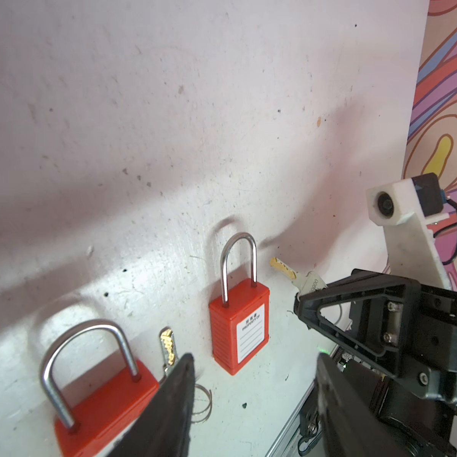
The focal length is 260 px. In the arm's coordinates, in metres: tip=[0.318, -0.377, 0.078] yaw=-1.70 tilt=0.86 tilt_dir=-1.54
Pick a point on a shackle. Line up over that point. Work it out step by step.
Shackle: pixel (96, 324)
Where the gripper would land: (158, 299)
Error right in the image ≈ -0.032 m
Error up in the image ≈ 0.010 m, ignoring height (the point only appears below the landing spot because of the viewpoint)
Image right, in the arm's axes = (cos(yaw), sin(yaw)) = (cos(-1.70), sin(-1.70)) = (-0.129, -0.992)
Image up, in the arm's axes = (-sin(yaw), cos(yaw)) = (0.992, -0.129)
Move = error right × image right + error up × image up = -0.032 × (-0.129, -0.992) + 0.010 × (0.992, -0.129) = (0.014, 0.030) m
Goal = tip + move = (0.318, -0.377) + (0.014, 0.030) = (0.332, -0.347) m
Length of the move = √(0.014² + 0.030²) = 0.033 m
Lined up already (within 0.02 m)? 0.033 ≥ 0.02, so no
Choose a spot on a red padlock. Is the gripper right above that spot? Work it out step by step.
Red padlock: pixel (238, 310)
Where the gripper would land: (158, 299)
Error right in the image ≈ 0.040 m
Error up in the image ≈ -0.021 m
Image right, in the arm's axes = (cos(yaw), sin(yaw)) = (cos(-1.70), sin(-1.70)) = (-0.129, -0.992)
Image up, in the arm's axes = (-sin(yaw), cos(yaw)) = (0.992, -0.129)
Move = error right × image right + error up × image up = 0.040 × (-0.129, -0.992) + (-0.021) × (0.992, -0.129) = (-0.026, -0.037) m
Goal = tip + move = (0.318, -0.377) + (-0.026, -0.037) = (0.292, -0.414) m
Length of the move = √((-0.026)² + (-0.037)²) = 0.045 m
Lined up (within 0.02 m)? 0.045 ≥ 0.02, so no
